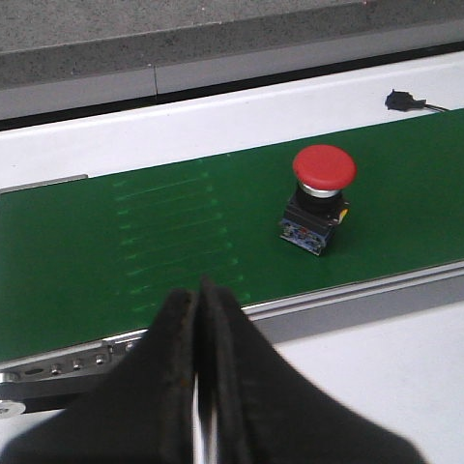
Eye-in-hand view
If the red button near (322, 166) had to go to where the green conveyor belt near (90, 251) is, what would the move be in the camera's left/right, up/down and forward/back directions?
Left: 15.7 cm, down: 5.8 cm and forward: 6.4 cm

Does the red button exceed the width that fits between gripper fingers opened to 1.9 cm? True or false?
True

